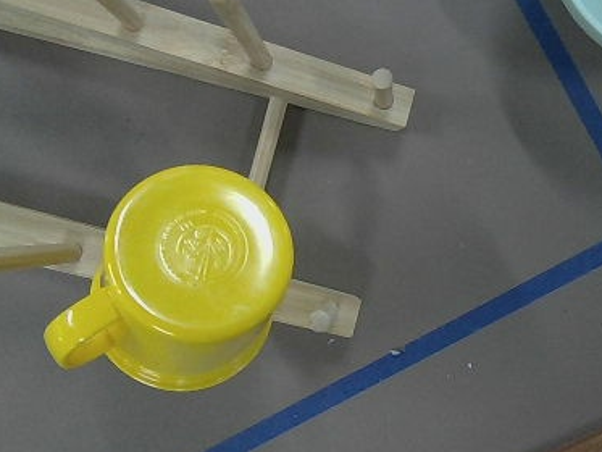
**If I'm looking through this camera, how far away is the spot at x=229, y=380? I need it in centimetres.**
36.9 centimetres

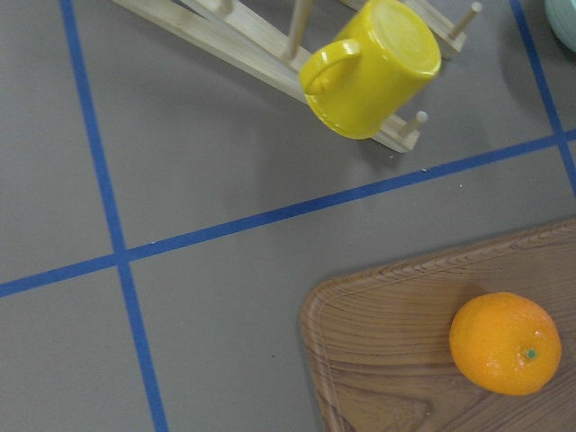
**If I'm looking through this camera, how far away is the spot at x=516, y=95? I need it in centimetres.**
40.2 centimetres

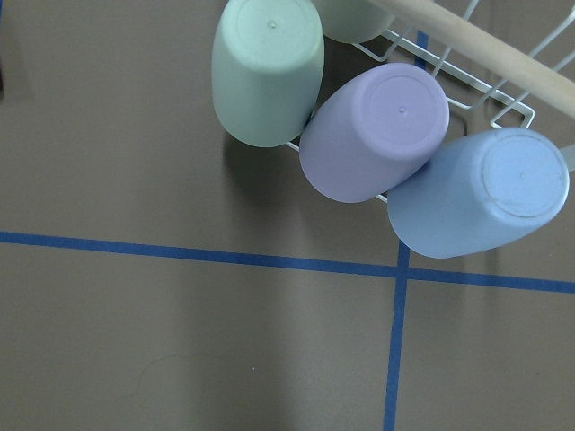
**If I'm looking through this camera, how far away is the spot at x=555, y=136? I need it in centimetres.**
36.7 centimetres

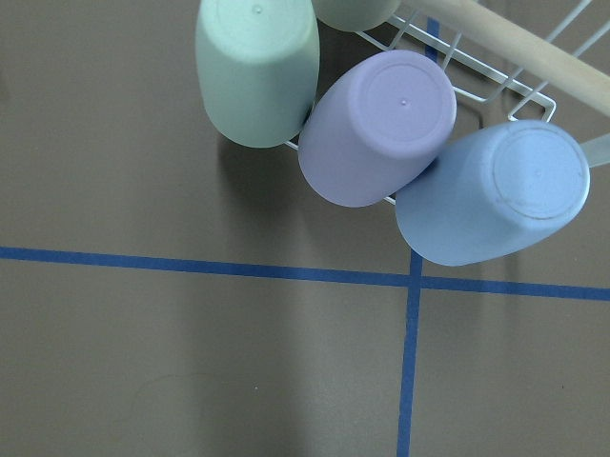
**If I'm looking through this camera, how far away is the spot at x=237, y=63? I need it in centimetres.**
21.0 centimetres

